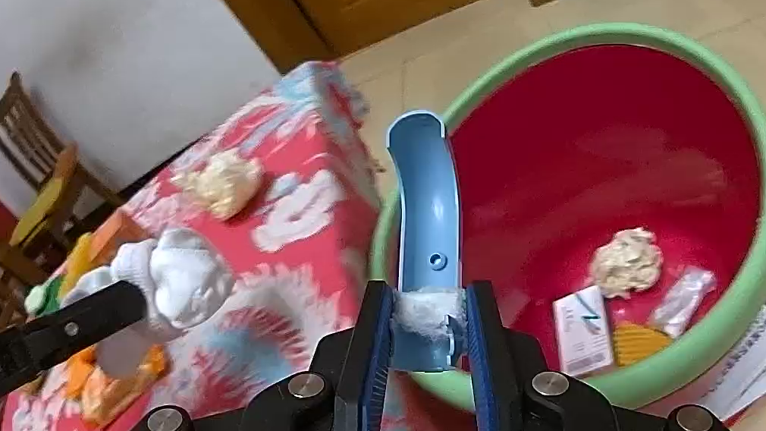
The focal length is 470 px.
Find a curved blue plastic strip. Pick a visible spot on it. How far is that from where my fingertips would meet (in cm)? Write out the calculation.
Where the fingertips would meet: at (436, 303), depth: about 12.9 cm
Curved blue plastic strip: at (419, 146), depth: about 13.7 cm
Ahead = object depth - fingertip depth = 13.7 - 12.9 = 0.8 cm
Right of the fingertips: about -0.5 cm
Down from the fingertips: about -4.5 cm
Total distance = sqrt(ahead^2 + right^2 + down^2) = sqrt(0.8^2 + (-0.5)^2 + (-4.5)^2) = 4.6 cm
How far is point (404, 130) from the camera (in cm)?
13.7
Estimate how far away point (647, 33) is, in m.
0.26
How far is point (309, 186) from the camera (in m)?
0.31
